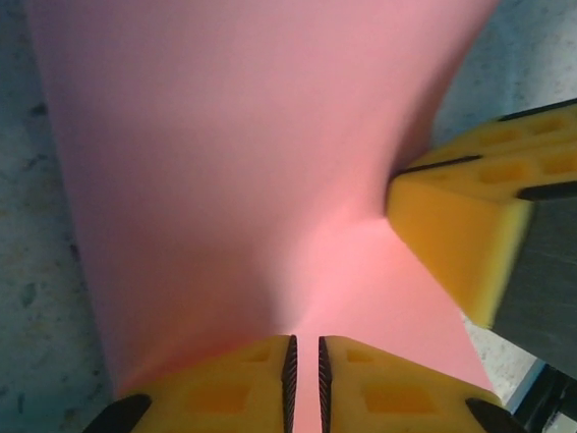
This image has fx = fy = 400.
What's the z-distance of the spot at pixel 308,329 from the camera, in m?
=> 0.10m
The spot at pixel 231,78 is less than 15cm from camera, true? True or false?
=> true
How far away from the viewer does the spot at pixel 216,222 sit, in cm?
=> 7cm
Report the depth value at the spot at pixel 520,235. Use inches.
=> 3in
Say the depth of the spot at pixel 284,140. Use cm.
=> 8cm
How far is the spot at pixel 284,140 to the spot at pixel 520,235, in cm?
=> 5cm
